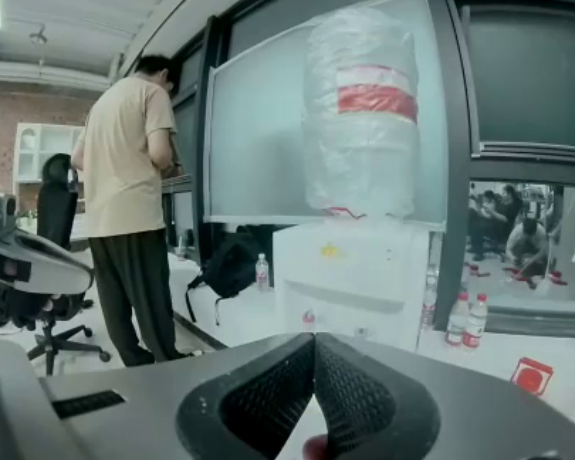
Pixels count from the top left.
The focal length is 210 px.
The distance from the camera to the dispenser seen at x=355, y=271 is 13.8 in.
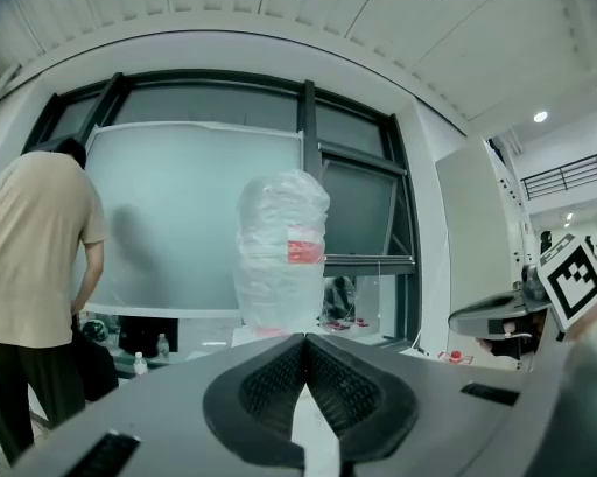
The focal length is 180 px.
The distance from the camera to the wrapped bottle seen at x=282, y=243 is 16.7 in.
